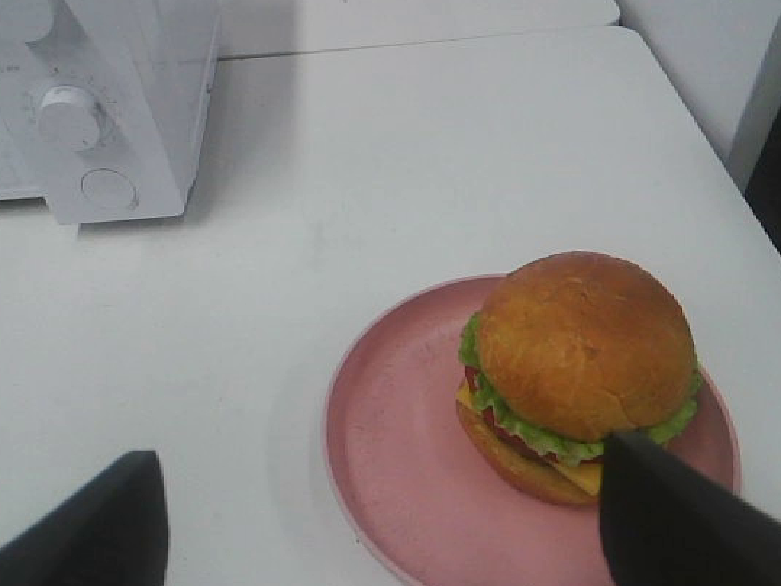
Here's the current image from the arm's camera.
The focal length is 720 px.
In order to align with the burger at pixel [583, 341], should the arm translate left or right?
right
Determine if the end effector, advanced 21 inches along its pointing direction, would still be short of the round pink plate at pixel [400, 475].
nope
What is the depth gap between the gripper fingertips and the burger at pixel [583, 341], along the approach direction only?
7.8 inches
